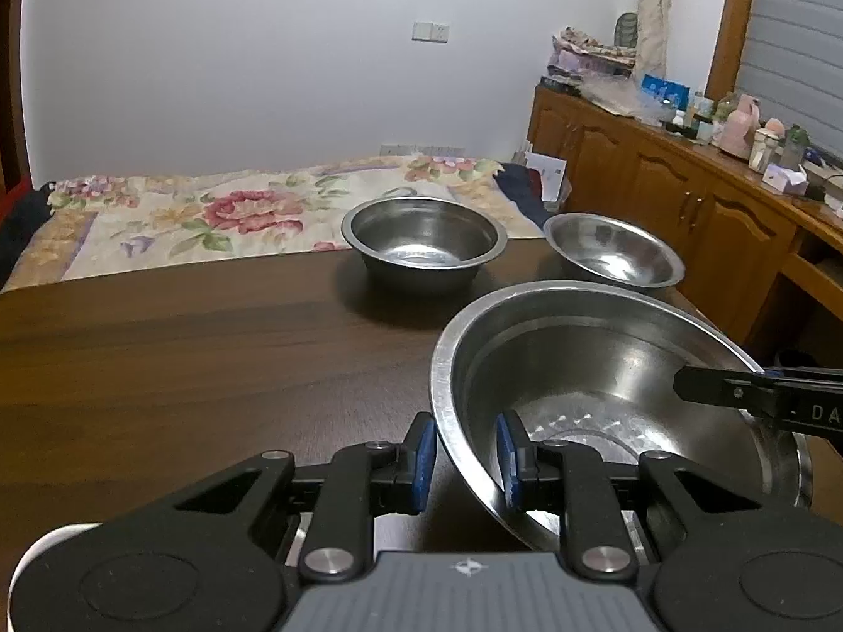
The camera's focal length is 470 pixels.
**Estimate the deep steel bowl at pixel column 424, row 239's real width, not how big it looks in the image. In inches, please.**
About 4.6 inches, judging by the image.

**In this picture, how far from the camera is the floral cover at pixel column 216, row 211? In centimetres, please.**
It's about 102.7 centimetres away.

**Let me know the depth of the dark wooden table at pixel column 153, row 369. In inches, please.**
Depth: 9.9 inches.

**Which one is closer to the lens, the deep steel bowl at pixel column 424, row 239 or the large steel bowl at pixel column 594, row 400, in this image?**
The large steel bowl, by the look of it.

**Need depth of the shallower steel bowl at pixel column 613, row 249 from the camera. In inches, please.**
Close to 17.9 inches.

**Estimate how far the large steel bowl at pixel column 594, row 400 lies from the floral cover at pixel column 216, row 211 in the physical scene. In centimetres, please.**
The distance is about 110.0 centimetres.

